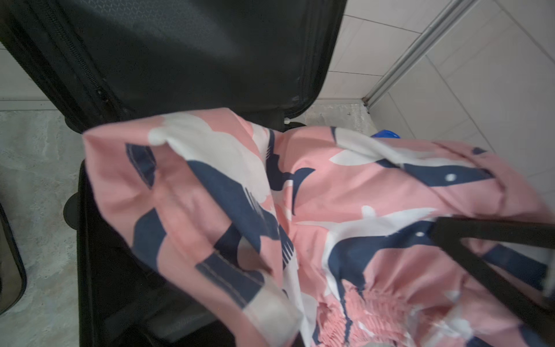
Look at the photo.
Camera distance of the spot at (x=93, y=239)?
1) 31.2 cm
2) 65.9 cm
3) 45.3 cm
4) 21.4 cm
4)
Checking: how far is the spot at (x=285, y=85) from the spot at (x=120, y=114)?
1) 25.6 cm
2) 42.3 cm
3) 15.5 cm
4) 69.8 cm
1)
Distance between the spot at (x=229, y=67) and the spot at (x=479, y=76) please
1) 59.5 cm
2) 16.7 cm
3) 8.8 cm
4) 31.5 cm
1)
